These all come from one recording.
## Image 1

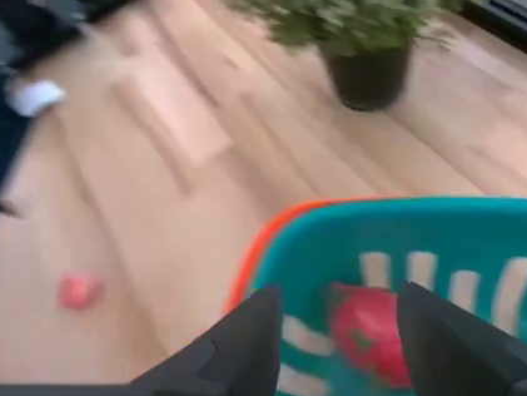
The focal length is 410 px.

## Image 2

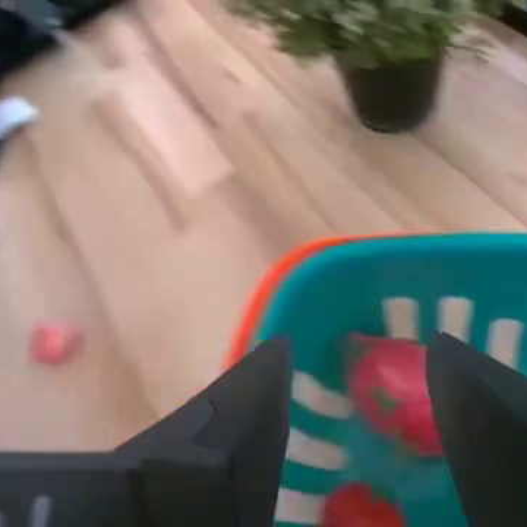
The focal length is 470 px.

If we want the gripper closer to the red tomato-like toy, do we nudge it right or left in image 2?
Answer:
right
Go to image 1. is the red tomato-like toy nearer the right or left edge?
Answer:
right
